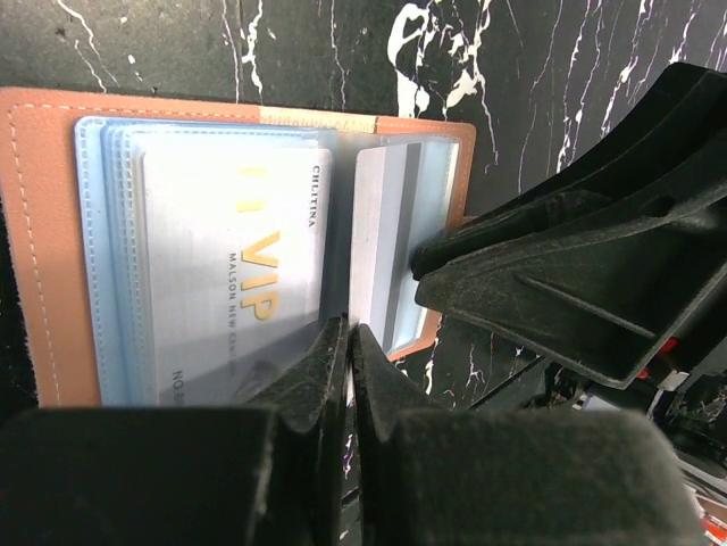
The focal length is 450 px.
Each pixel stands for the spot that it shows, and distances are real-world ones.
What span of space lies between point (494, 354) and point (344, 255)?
17.0 centimetres

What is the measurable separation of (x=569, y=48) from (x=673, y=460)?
0.24 metres

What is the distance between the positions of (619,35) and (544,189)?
14.9 centimetres

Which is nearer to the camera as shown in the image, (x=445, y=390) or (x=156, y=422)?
(x=156, y=422)

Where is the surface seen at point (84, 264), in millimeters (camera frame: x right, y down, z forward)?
(-63, -3, 102)

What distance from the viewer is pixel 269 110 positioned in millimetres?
123

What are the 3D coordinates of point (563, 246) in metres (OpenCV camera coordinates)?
(0.067, -0.010, 0.142)

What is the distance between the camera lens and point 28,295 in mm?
98

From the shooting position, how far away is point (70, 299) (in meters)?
0.10

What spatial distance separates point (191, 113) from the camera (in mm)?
110

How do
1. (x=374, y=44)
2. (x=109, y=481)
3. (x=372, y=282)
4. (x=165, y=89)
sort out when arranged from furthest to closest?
(x=372, y=282), (x=374, y=44), (x=165, y=89), (x=109, y=481)

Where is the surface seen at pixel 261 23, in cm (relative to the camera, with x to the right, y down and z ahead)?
(-2.4, -6.5, 11.4)

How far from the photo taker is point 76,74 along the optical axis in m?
0.09

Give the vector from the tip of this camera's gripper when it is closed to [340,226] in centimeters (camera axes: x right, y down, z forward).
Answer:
(-0.3, -3.5, -0.3)

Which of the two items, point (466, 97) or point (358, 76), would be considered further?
point (466, 97)

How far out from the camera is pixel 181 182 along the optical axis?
0.341ft

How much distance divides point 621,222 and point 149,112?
0.442 ft

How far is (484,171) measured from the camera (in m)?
0.20

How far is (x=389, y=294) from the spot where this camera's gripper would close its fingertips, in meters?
0.03

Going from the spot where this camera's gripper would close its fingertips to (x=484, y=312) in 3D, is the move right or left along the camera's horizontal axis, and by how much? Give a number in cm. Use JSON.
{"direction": "right", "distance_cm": 4.9}

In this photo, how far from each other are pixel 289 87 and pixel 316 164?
0.074 feet

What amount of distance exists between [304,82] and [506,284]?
93 millimetres

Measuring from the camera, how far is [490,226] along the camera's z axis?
0.17 metres

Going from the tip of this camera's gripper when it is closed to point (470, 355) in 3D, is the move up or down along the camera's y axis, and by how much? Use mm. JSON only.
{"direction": "down", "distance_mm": 27}

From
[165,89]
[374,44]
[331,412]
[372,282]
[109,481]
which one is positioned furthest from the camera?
[372,282]

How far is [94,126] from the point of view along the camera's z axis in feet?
0.31

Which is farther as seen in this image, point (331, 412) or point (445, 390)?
point (445, 390)
